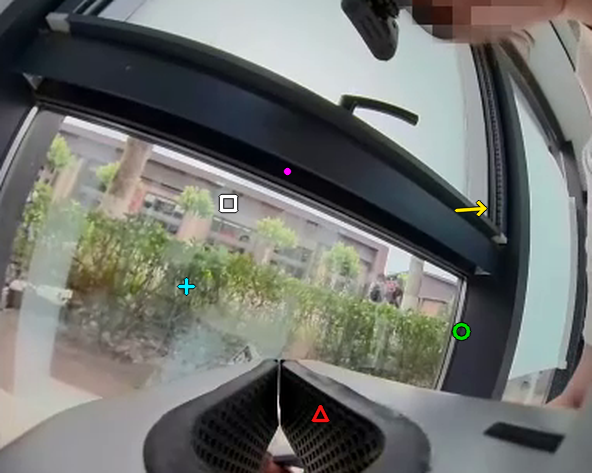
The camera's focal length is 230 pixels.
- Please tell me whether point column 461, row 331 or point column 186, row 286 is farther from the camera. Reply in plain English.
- Probably point column 461, row 331.
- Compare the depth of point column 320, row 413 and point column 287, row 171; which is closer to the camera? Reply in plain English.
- Point column 320, row 413 sits closer.
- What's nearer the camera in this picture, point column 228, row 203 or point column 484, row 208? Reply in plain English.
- Point column 228, row 203, I think.
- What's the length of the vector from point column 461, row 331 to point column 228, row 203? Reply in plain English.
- 55.0cm or so.
